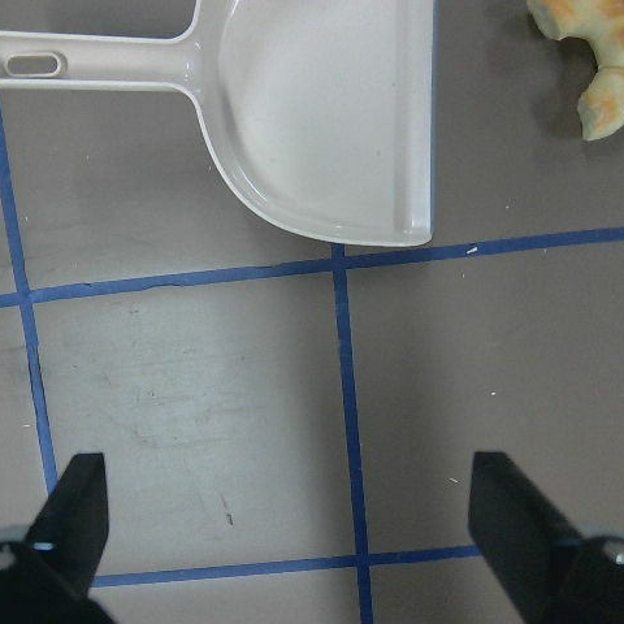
[request] Report fingertip-to-dustpan handle located at (8, 59) range.
[reply] 12.1 in
